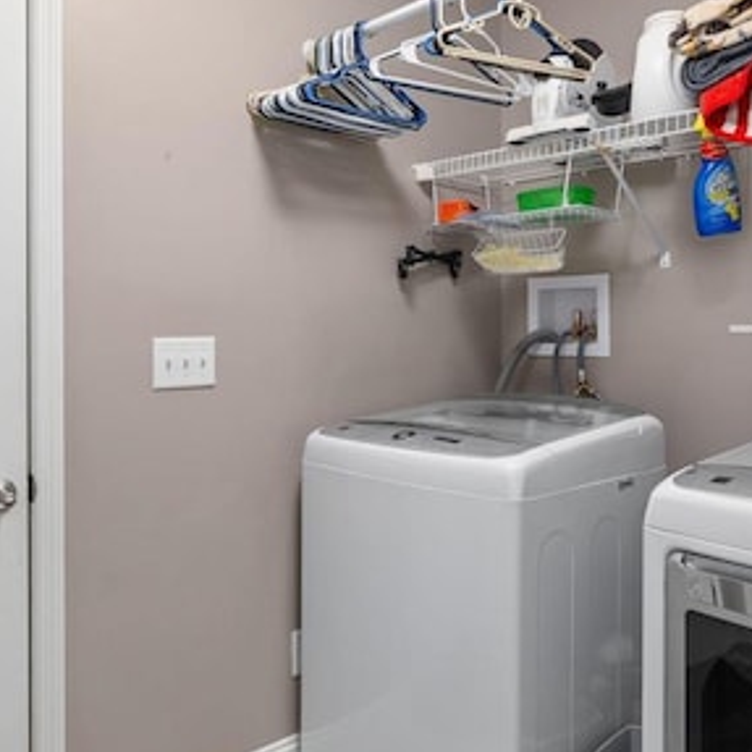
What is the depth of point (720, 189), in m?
1.924
